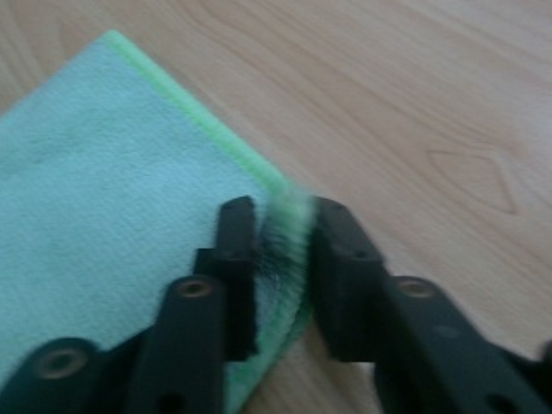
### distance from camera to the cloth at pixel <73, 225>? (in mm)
Somewhere near 93 millimeters.

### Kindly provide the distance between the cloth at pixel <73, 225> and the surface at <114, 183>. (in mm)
They're about 15 millimeters apart.

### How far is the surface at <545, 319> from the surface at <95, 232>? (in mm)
Estimated: 122 millimeters.

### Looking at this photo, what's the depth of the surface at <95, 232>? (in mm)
Around 93 millimeters.

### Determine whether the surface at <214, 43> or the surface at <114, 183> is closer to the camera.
It looks like the surface at <114, 183> is nearer.

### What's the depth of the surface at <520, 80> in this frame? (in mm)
It's about 140 millimeters away.

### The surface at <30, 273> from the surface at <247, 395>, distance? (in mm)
Around 61 millimeters, point to point.

